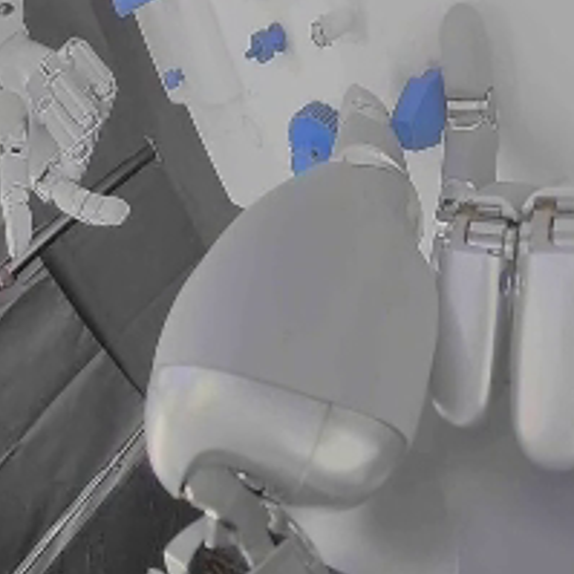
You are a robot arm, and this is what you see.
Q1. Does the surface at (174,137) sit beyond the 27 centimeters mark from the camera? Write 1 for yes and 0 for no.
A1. 1

